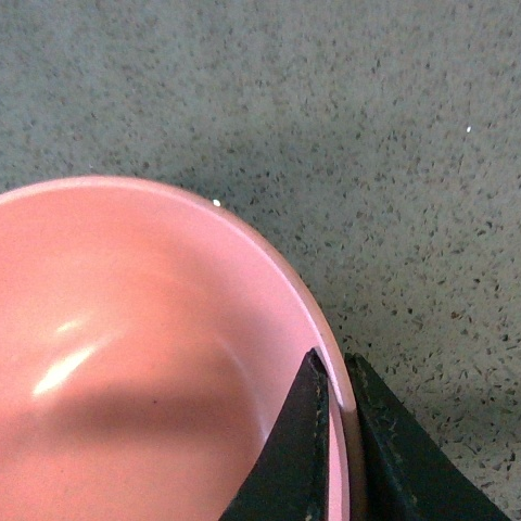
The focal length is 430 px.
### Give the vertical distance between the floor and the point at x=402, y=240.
Approximately 0.000 m.

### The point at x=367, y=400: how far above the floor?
Approximately 0.073 m.

